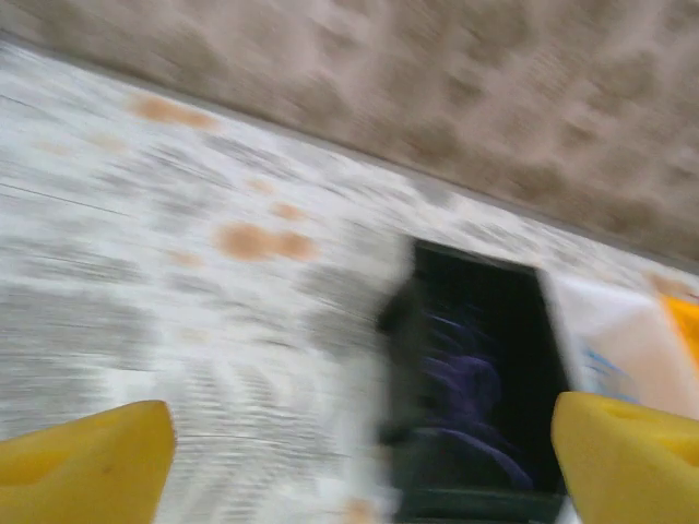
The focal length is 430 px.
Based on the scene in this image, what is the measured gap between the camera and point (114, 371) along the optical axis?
0.272 meters

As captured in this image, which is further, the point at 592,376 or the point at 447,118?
the point at 447,118

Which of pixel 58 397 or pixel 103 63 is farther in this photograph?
pixel 103 63

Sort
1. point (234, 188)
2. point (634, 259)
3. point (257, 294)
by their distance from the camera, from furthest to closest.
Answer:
point (634, 259)
point (234, 188)
point (257, 294)

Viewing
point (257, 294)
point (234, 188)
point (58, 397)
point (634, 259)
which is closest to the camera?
point (58, 397)

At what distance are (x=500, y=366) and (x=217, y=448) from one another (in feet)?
0.750

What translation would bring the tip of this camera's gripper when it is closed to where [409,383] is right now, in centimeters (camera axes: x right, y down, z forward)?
(3.2, 3.8, 16.2)

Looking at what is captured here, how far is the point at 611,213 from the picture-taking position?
1.797ft

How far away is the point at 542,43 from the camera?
40.1cm

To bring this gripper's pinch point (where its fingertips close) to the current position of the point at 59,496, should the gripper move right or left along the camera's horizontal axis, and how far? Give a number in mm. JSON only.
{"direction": "left", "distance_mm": 45}

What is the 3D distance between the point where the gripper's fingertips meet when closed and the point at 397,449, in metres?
0.194

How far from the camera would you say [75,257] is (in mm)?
308

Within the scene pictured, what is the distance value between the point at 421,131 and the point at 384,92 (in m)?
0.063

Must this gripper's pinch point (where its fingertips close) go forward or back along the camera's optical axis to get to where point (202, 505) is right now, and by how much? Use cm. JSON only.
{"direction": "forward", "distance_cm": 15.2}

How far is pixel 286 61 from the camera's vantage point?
1.450 feet

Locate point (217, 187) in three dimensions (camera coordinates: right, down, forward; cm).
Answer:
(-12.4, -6.9, 38.9)

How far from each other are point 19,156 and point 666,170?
656 millimetres

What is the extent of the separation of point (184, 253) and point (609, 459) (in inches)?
12.68

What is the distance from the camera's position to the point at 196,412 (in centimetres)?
27.3

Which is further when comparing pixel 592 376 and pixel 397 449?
pixel 592 376

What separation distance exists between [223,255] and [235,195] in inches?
2.73

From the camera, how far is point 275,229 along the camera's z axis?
381 mm

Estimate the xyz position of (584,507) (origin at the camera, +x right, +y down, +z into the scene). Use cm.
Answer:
(4.6, 4.9, 8.4)

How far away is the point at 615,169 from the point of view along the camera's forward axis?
0.498 m

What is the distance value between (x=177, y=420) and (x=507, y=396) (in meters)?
0.244

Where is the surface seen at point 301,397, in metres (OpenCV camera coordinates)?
(-0.036, 0.096, 0.300)

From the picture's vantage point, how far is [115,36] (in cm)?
43.9
